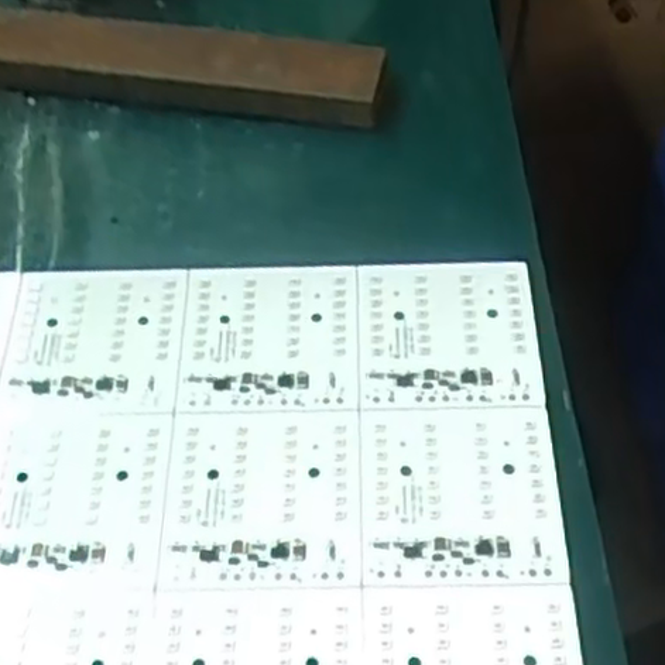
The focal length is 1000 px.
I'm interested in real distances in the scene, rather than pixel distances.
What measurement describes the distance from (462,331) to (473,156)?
0.259 feet

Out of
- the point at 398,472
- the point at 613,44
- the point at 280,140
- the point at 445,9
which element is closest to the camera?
the point at 398,472

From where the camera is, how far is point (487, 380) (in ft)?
1.015

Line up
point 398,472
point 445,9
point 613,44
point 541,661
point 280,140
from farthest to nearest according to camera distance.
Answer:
point 613,44 > point 445,9 > point 280,140 > point 398,472 > point 541,661

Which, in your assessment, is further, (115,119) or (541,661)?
(115,119)

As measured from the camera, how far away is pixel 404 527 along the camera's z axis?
28.3 centimetres

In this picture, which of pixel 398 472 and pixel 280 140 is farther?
pixel 280 140

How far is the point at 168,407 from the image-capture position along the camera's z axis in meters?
0.309

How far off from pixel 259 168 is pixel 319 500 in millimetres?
137

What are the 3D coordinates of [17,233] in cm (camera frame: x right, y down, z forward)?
(-11.1, -3.5, 35.5)

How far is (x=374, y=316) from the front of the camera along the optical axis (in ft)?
1.071

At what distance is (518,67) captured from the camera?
93.7cm

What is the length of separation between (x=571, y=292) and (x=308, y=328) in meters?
0.756

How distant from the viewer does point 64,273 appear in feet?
1.116

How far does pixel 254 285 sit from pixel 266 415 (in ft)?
0.166

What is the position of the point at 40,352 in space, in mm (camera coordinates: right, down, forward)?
(-94, 6, 322)

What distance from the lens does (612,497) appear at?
38.32 inches

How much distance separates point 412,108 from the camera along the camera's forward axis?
0.387 meters

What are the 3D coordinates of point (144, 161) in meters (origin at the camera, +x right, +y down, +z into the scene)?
(-0.070, -0.064, 0.378)

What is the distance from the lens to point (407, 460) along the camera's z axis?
29.5cm

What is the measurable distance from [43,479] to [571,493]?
0.155 meters

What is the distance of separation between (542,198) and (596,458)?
26.6 centimetres
